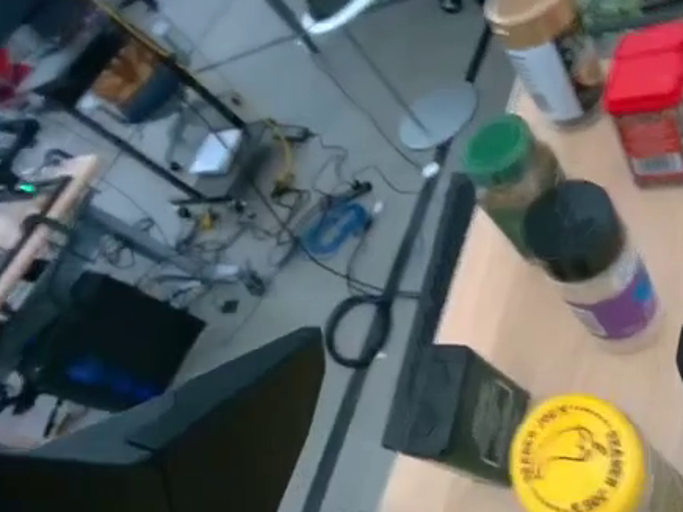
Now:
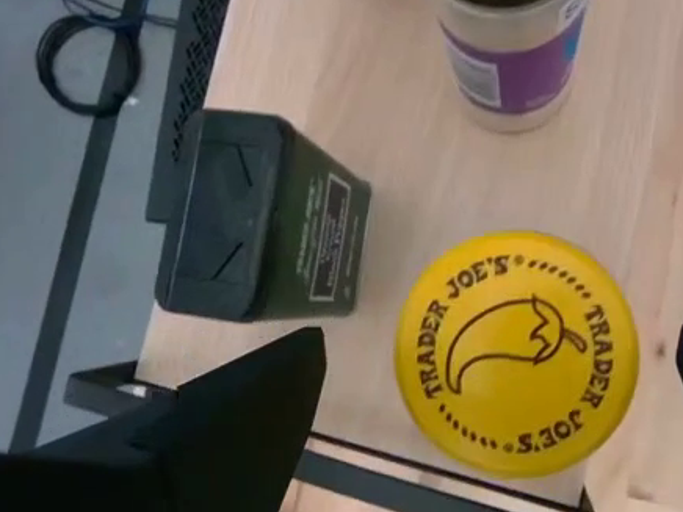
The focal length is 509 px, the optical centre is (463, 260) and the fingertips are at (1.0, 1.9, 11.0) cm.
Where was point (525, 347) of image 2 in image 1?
[575, 452]
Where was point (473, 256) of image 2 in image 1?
[550, 406]
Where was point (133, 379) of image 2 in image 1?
out of view
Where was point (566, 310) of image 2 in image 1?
[596, 433]
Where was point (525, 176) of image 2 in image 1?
[638, 382]
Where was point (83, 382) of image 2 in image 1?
out of view
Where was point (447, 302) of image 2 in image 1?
[537, 431]
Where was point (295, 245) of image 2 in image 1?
[471, 418]
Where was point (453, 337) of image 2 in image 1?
[539, 448]
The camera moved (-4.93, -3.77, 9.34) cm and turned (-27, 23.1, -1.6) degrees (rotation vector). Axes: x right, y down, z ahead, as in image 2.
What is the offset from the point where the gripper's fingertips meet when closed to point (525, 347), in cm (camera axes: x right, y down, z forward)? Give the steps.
Same point in image 1: (575, 452)
Lens distortion: small
Without the rotation = (575, 452) rotated by (27, -23.1, 1.6) degrees = (361, 200)
Shift in x = 361 − 525 = -164 px
Pixels from centre = 361 − 463 = -102 px
Depth = (focal length × move right − pixels from centre × move ahead) / shift = (509 × (-4.93) − (-102) × 9.34) / (-164) = (-2509.37 − (-952.68)) / (-164) = -1556.69 / (-164) = 9.5 cm
Right of the camera = (x − centre x) × depth / focal length = (525 − 463) × 9.5 / 509 = 1.2 cm
Down from the camera = (y − centre y) × depth / focal length = (347 − 260) × 9.5 / 509 = 1.6 cm
From the fingertips = (right, down, depth) − fingertips = (1.2, 1.6, 9.5) − (1.0, 1.9, 11.0) = (0.2, -0.3, -1.5) cm
If I closed now, would that point be between the fingertips? yes
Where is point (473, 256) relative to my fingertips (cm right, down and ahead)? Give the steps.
Same point in image 1: (550, 406)
Lens distortion: small
Without the rotation = (550, 406) rotated by (27, -23.1, 1.6) degrees = (337, 157)
Shift in x = 337 − 473 = -136 px
Pixels from centre = 337 − 463 = -126 px
Depth = (focal length × move right − pixels from centre × move ahead) / shift = (509 × (-4.93) − (-126) × 9.34) / (-136) = (-2509.37 − (-1176.84)) / (-136) = -1332.53 / (-136) = 9.8 cm
Right of the camera = (x − centre x) × depth / focal length = (473 − 463) × 9.8 / 509 = 0.2 cm
Down from the camera = (y − centre y) × depth / focal length = (256 − 260) × 9.8 / 509 = -0.1 cm
From the fingertips = (right, down, depth) − fingertips = (0.2, -0.1, 9.8) − (1.0, 1.9, 11.0) = (-0.8, -2.0, -1.2) cm
If I closed now, would that point be between the fingertips? no
